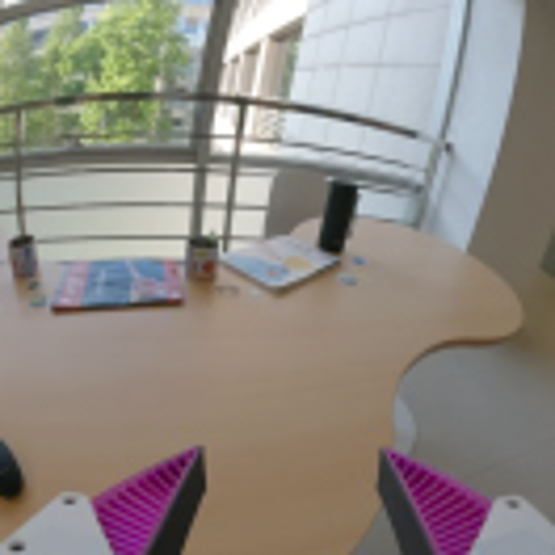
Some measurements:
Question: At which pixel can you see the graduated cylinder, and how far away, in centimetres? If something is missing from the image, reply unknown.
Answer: unknown

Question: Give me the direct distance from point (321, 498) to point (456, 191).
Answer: about 226.4 cm

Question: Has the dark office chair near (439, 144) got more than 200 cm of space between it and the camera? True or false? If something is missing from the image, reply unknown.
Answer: unknown

